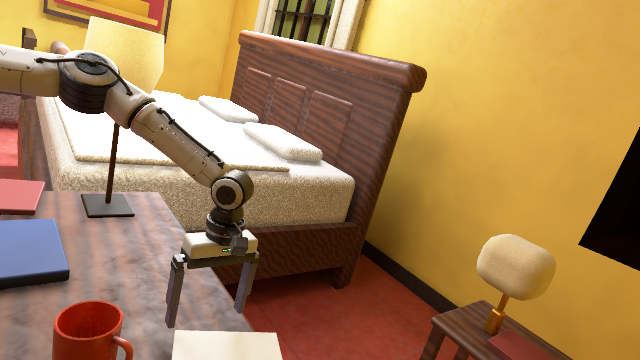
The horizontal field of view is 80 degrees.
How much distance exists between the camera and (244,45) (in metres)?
3.499

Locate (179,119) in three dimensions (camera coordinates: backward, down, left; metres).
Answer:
(-2.376, -0.379, 0.879)

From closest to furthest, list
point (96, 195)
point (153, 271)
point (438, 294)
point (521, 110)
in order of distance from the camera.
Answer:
point (153, 271) → point (96, 195) → point (521, 110) → point (438, 294)

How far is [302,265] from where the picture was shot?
7.078ft

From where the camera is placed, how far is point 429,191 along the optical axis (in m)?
2.617

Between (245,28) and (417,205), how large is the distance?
10.948ft

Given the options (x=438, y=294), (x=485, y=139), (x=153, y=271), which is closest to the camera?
(x=153, y=271)

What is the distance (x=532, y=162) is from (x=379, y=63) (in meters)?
1.020

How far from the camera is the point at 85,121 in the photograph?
5.910 ft

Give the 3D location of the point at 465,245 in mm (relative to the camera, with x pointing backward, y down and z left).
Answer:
(-2402, 414, -920)

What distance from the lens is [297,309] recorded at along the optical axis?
7.021 ft

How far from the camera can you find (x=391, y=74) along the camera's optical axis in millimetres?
2121

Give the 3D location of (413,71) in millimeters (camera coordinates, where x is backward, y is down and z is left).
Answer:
(-2042, -584, -503)

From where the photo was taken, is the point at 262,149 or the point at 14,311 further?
the point at 262,149

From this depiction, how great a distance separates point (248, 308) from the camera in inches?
80.11

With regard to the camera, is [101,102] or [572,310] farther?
[572,310]

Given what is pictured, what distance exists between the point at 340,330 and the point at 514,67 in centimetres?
179.3

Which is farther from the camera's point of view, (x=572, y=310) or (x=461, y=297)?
(x=461, y=297)

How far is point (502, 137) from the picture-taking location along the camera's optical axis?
2243mm

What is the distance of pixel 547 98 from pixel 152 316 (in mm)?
2165

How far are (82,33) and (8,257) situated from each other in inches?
169.92

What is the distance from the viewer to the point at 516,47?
7.208 feet

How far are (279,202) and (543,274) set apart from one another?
1.233m
